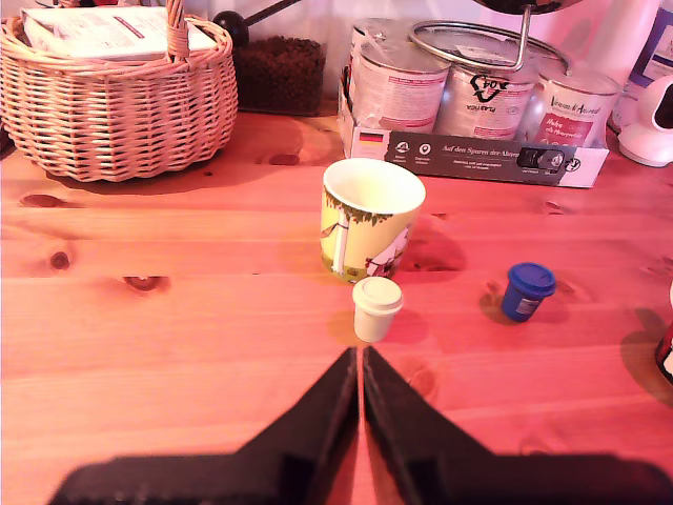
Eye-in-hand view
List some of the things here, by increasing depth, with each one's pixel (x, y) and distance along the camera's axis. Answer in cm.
1. small white cup: [378, 300]; 32.6 cm
2. small blue cup: [529, 283]; 36.1 cm
3. wicker basket: [80, 119]; 39.8 cm
4. yellow paper cup: [366, 178]; 41.2 cm
5. tin can: [400, 85]; 49.9 cm
6. tin can: [474, 103]; 51.7 cm
7. tin can: [572, 108]; 52.2 cm
8. white box: [436, 155]; 54.7 cm
9. coffee bean container: [281, 69]; 60.8 cm

